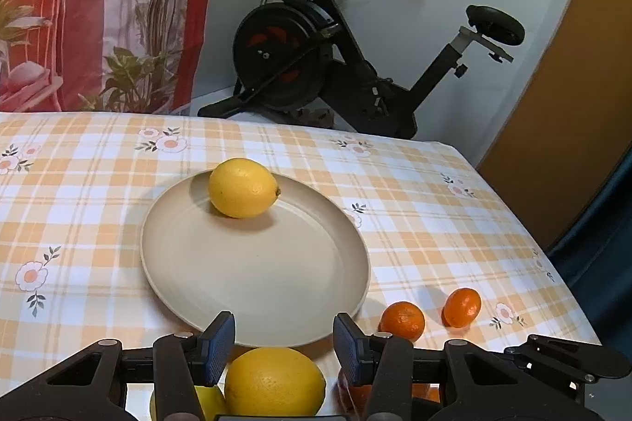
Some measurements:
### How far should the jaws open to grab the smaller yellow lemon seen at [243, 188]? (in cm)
6.1 cm.

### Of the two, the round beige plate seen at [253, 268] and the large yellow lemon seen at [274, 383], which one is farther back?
The round beige plate.

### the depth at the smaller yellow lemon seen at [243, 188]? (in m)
0.296 m.

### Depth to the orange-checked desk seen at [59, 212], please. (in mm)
283 mm.

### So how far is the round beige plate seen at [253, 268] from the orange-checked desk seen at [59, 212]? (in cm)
19.6 cm.

